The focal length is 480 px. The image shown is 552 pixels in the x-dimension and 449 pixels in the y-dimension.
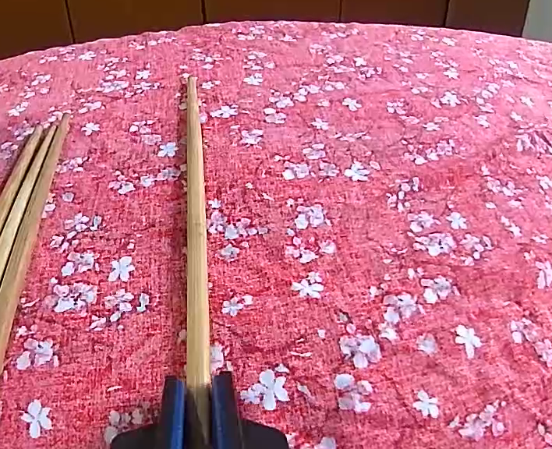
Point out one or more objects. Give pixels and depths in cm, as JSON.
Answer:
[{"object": "single chopstick", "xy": [195, 231], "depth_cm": 16.5}]

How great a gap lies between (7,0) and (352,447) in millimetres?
1388

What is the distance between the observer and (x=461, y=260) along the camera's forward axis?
16.8 centimetres

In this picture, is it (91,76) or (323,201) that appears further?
(91,76)

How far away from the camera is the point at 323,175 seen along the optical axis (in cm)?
19.9

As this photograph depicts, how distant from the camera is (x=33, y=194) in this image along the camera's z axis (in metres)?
0.175

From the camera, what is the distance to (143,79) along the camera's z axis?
0.253 m

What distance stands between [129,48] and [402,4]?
136.2 centimetres

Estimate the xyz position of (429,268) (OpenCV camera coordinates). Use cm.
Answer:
(5.4, 1.4, 16.4)

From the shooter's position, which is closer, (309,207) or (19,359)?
(19,359)

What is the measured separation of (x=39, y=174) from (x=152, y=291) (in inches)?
3.19

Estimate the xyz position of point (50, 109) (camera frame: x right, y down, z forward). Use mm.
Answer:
(-117, -64, 230)

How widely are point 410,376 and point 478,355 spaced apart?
0.026 meters

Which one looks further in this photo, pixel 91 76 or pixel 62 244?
pixel 91 76

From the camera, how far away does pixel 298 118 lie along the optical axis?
0.756 feet

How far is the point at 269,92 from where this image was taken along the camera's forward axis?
0.248m

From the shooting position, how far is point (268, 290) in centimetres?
15.3

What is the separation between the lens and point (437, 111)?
24.9 centimetres
